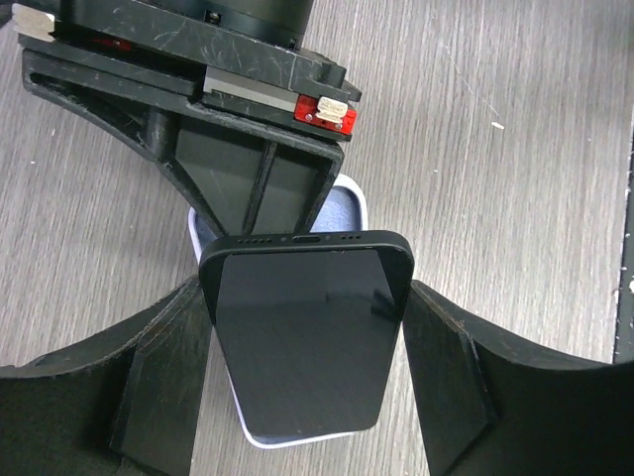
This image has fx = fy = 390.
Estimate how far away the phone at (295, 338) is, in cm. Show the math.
Real size ~ 6.8 cm
Edges: (218, 341), (397, 335)
Apparent size = sqrt((397 - 218)**2 + (341 - 335)**2) = 179 px
Distance from the camera = focal length * real size / apparent size = 390 * 6.8 / 179 = 14.8 cm
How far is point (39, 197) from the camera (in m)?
0.227
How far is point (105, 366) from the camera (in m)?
0.068
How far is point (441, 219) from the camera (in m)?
0.247
